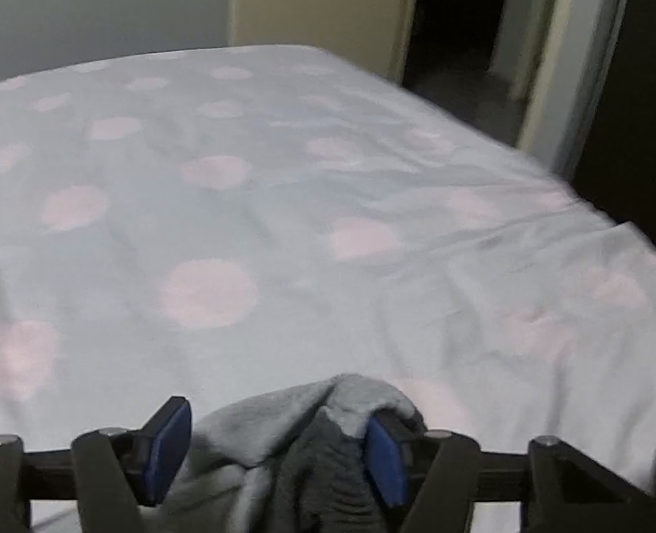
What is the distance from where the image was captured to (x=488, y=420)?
0.307 metres

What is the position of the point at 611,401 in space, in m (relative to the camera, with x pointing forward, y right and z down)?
(0.334, 0.223, 0.101)

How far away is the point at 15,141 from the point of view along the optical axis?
1.676 feet

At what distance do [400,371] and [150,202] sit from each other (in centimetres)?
27.0

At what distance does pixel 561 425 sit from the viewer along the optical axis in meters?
0.309

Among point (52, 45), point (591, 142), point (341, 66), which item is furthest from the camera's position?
point (591, 142)

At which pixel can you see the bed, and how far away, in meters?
[85, 254], 0.368 meters

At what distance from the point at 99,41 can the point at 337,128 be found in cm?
122.7

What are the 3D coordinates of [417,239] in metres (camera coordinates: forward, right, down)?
(0.455, 0.082, -0.025)

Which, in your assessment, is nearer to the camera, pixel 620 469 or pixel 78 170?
pixel 620 469

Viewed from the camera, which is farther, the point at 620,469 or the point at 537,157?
the point at 537,157

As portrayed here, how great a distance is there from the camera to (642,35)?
1246 millimetres

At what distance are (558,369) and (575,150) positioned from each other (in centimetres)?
155.5

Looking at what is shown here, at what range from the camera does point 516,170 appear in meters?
0.622

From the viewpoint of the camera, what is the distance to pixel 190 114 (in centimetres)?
61.3

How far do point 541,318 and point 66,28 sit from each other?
1.595 meters

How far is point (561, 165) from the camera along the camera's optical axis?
5.527 feet

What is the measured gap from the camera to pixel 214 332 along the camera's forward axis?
12.94 inches

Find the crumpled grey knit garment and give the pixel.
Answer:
(286, 455)
